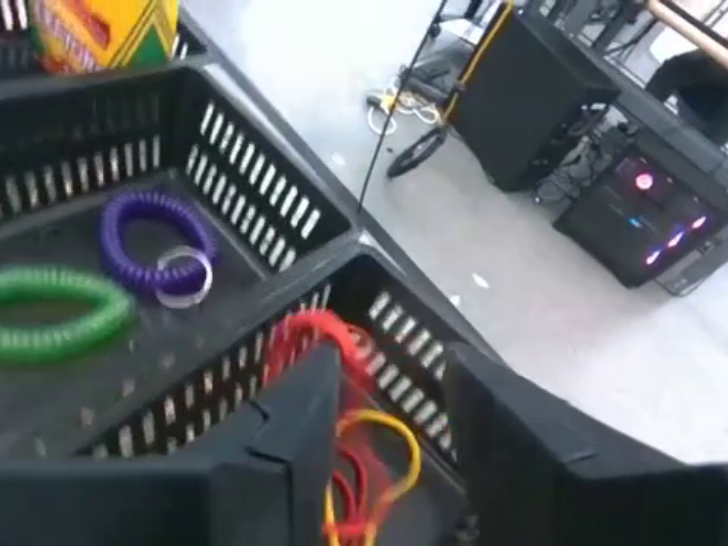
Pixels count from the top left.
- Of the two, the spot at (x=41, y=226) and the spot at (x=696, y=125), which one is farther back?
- the spot at (x=696, y=125)
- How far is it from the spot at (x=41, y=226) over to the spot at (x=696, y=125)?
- 8.7 ft
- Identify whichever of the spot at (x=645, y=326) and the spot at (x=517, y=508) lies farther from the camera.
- the spot at (x=645, y=326)
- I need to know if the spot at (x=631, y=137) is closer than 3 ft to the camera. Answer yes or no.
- no
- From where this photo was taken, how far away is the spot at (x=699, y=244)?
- 6.9 ft
